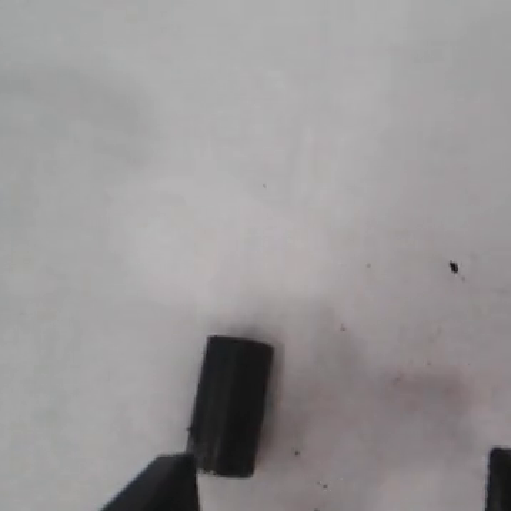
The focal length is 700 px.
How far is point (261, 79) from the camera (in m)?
0.200
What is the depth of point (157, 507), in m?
0.096
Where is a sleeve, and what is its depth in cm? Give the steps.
Location: (231, 404)
Endpoints: (217, 476), (242, 338)
Size in pixels = √((242 − 217)² + (476 − 338)²) = 140 px
Real size ≈ 3.3 cm
Depth = focal length × real size / size in pixels = 700 × 3.3 / 140 = 16.5 cm
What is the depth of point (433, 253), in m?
0.194
